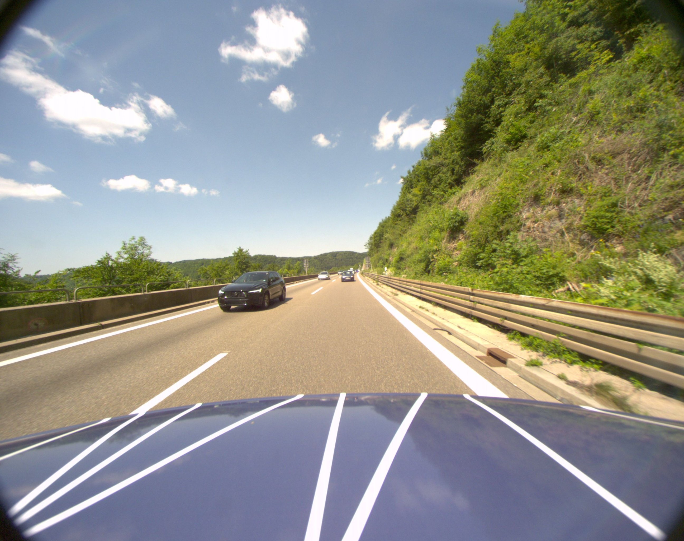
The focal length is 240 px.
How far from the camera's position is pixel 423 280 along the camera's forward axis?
520 inches

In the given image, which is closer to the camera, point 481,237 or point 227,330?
point 227,330

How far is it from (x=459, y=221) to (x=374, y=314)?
8187mm

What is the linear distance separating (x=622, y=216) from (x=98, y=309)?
14.7 metres

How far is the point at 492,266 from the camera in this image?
27.7 ft

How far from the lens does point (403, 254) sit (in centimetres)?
2244

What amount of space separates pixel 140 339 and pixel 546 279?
35.3ft

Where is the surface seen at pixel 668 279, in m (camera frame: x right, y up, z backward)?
(5.47, -0.11, -4.04)

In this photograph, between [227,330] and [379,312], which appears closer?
[227,330]

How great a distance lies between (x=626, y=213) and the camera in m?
5.58

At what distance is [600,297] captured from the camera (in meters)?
4.67

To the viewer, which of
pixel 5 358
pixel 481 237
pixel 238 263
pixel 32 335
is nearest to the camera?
pixel 5 358

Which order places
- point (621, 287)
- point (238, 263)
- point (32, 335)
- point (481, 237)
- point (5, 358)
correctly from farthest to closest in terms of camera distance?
point (238, 263)
point (481, 237)
point (32, 335)
point (5, 358)
point (621, 287)

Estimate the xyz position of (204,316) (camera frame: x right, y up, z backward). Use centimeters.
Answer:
(-553, -173, -957)

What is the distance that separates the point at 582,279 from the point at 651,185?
260cm

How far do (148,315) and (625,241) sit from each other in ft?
48.0

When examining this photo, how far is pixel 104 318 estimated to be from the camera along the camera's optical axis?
7.82 m

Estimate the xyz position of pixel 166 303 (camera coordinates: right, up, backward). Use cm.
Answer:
(-771, -131, -1046)

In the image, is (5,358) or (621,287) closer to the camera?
(621,287)

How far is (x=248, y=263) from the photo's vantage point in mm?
34036

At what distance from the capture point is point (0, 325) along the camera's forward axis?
18.0ft

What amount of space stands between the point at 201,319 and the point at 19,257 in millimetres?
8616

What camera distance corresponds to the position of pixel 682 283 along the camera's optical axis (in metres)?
4.10
